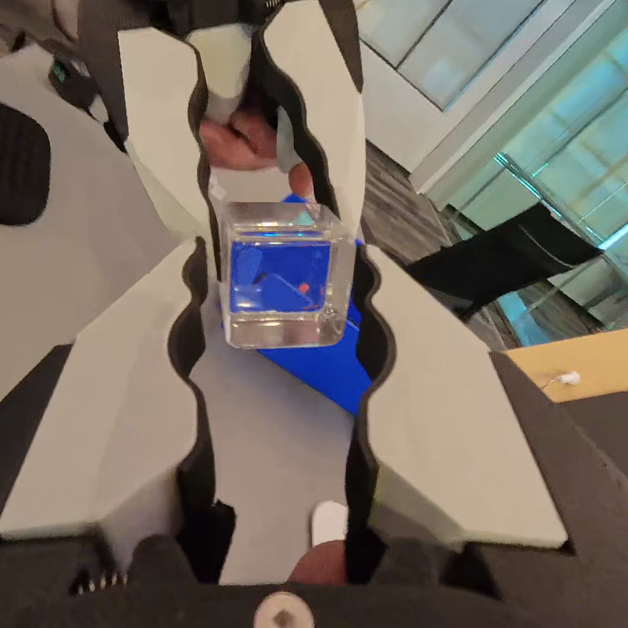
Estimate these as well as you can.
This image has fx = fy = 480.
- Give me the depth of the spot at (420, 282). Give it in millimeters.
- 1398 mm.
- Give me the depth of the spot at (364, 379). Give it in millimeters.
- 527 mm.
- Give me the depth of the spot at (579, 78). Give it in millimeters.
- 4818 mm.
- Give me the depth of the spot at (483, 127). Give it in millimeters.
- 4891 mm.
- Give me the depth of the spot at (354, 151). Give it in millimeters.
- 169 mm.
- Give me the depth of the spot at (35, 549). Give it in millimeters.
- 59 mm.
